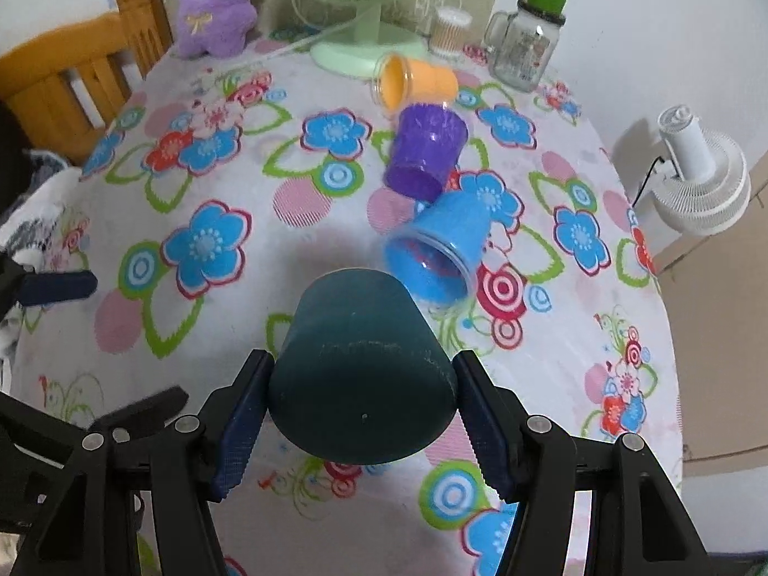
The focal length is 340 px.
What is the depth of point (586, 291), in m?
0.284
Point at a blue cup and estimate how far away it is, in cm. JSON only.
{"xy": [444, 245], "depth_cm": 20.6}
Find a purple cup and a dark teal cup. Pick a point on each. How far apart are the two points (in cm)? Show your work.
Purple cup: pixel (424, 148), depth ~ 27.1 cm
Dark teal cup: pixel (361, 367), depth ~ 9.3 cm
Offset in the image plane ~ 13.9 cm
Depth offset = 27.1 - 9.3 = 17.8 cm
Total distance = sqrt(offset in the image plane**2 + depth offset**2) = sqrt(13.9**2 + 17.8**2) = 22.6 cm
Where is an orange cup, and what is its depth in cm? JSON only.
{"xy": [416, 82], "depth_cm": 31.4}
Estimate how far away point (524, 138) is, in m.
0.375
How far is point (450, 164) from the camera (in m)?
0.283
